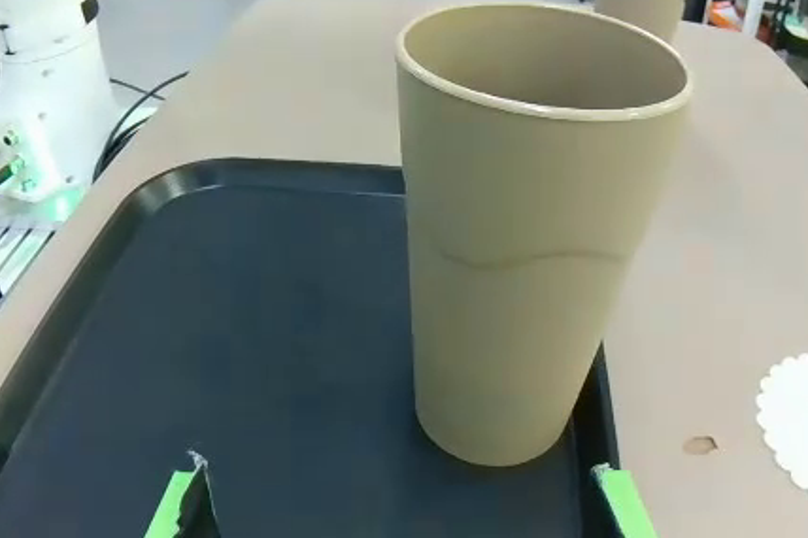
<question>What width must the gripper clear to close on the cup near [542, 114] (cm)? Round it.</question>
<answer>7 centimeters.</answer>
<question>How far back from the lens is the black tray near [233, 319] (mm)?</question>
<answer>324 millimeters.</answer>
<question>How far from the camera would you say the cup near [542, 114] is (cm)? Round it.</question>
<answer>15 centimeters.</answer>
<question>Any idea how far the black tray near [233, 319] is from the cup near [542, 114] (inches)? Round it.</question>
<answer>8 inches.</answer>
